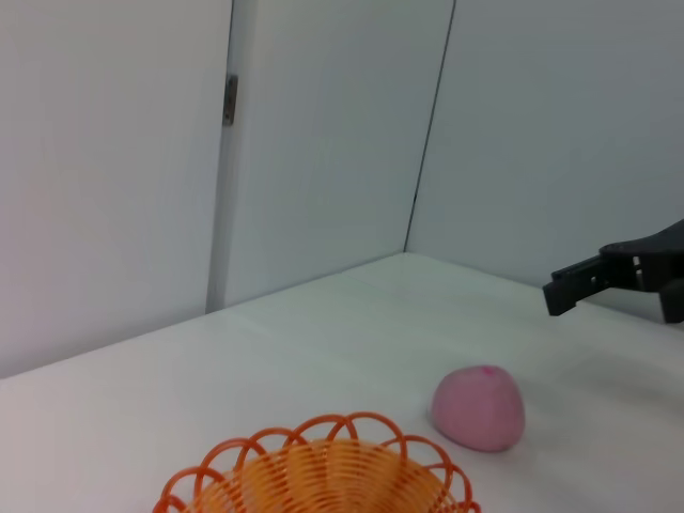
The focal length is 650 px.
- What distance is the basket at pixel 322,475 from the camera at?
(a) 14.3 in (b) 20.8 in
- (a) 14.3 in
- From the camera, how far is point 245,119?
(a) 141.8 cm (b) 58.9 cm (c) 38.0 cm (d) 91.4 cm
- (b) 58.9 cm
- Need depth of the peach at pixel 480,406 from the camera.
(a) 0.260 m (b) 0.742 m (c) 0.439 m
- (c) 0.439 m
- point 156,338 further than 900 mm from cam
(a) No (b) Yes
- (a) No
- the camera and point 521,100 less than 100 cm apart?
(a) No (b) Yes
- (b) Yes
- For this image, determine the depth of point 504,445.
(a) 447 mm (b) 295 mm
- (a) 447 mm
